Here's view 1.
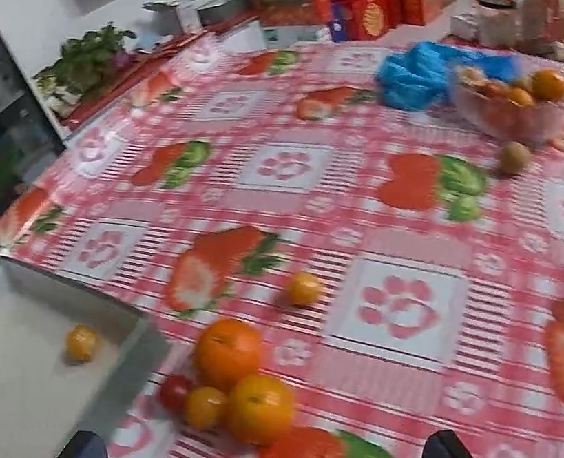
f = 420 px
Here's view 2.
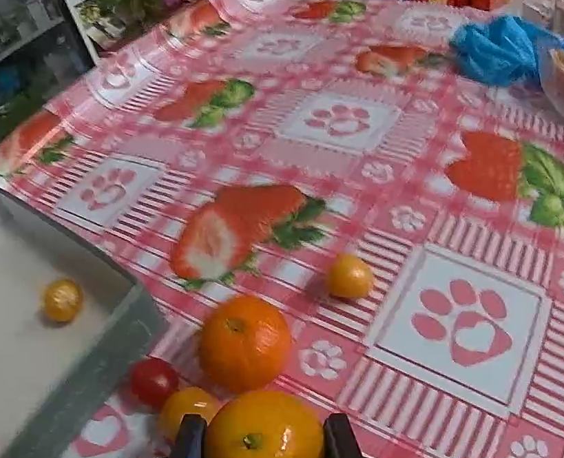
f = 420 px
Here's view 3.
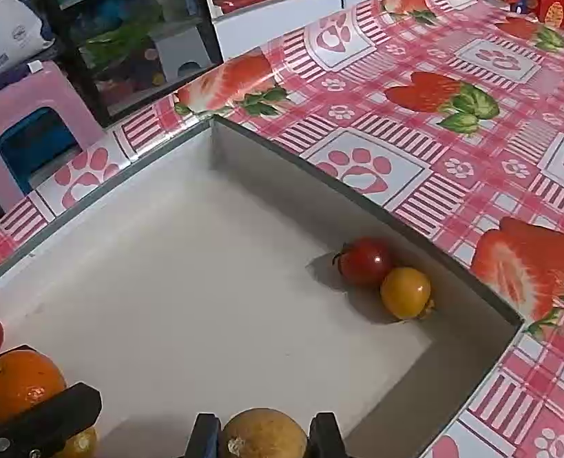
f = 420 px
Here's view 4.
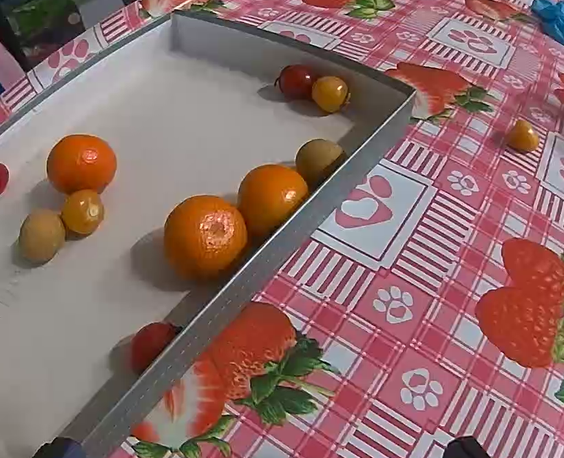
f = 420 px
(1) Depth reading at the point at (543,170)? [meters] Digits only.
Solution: 0.246
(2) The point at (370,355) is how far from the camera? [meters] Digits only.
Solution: 0.176
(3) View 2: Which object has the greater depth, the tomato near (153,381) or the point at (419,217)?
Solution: point at (419,217)
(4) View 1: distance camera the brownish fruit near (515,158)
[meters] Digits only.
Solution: 0.294
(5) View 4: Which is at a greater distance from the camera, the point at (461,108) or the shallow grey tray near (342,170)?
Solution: point at (461,108)
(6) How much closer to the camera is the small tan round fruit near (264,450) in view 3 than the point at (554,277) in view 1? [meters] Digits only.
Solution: 0.137
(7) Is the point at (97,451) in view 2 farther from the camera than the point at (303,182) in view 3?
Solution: No
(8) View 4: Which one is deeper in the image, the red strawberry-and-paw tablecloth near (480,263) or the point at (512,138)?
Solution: point at (512,138)
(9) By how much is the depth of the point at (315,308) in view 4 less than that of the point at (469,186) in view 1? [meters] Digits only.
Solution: 0.113
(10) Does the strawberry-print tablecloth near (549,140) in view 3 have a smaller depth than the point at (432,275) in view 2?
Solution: No
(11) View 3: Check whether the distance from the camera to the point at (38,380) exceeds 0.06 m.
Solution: Yes
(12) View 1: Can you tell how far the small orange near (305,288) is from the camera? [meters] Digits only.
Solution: 0.247
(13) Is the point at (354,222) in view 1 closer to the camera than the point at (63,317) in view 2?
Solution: No
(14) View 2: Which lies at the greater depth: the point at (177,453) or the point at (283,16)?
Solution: point at (283,16)
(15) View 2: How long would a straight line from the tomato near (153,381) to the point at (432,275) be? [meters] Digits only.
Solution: 0.139
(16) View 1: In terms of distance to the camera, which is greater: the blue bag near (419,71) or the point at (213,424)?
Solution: blue bag near (419,71)
